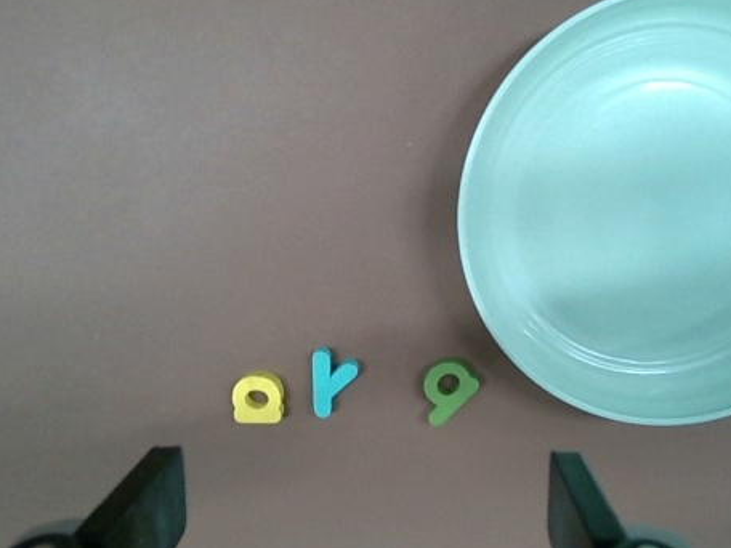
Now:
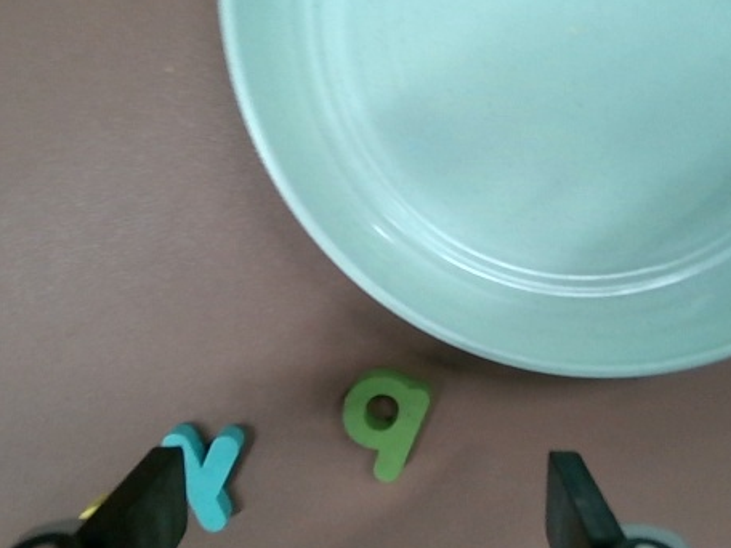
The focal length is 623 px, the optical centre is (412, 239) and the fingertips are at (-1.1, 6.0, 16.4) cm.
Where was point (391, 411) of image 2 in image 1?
[451, 385]
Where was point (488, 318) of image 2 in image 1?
[534, 355]
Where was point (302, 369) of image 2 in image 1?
[409, 341]
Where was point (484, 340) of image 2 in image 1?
[531, 368]
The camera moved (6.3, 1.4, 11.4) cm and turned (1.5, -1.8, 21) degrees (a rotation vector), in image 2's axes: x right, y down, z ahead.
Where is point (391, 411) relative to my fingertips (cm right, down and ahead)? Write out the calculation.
Match in image 1: (451, 385)
Lens distortion: small
With the camera's turn undone = (451, 385) rotated by (-1.5, 1.8, -21) degrees = (524, 375)
Shift in x = 524 - 391 = 133 px
Pixels from centre = 524 - 412 = 112 px
Depth = (focal length × move right - pixels from centre × move ahead) / shift = (623 × 6.3 - 112 × 11.4) / 133 = (3924.9 - 1276.8) / 133 = 2648.1 / 133 = 19.9 cm
Right of the camera = (x - centre x) × depth / focal length = (391 - 412) × 19.9 / 623 = -0.7 cm
Down from the camera = (y - centre y) × depth / focal length = (411 - 239) × 19.9 / 623 = 5.5 cm
Offset = (right, down, depth) - fingertips = (-0.7, 5.5, 19.9) - (-1.1, 6.0, 16.4) = (0.4, -0.5, 3.5) cm
Is that point where the fingertips would close? no
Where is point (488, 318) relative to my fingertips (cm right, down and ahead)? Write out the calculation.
Match in image 1: (534, 355)
Lens distortion: small
With the camera's turn undone = (534, 355) rotated by (-1.5, 1.8, -21) degrees = (592, 317)
Shift in x = 592 - 488 = 104 px
Pixels from centre = 592 - 412 = 180 px
Depth = (focal length × move right - pixels from centre × move ahead) / shift = (623 × 6.3 - 180 × 11.4) / 104 = (3924.9 - 2052) / 104 = 1872.9 / 104 = 18.0 cm
Right of the camera = (x - centre x) × depth / focal length = (488 - 412) × 18.0 / 623 = 2.2 cm
Down from the camera = (y - centre y) × depth / focal length = (318 - 239) × 18.0 / 623 = 2.3 cm
Offset = (right, down, depth) - fingertips = (2.2, 2.3, 18.0) - (-1.1, 6.0, 16.4) = (3.3, -3.7, 1.6) cm
Is that point where the fingertips would close? no
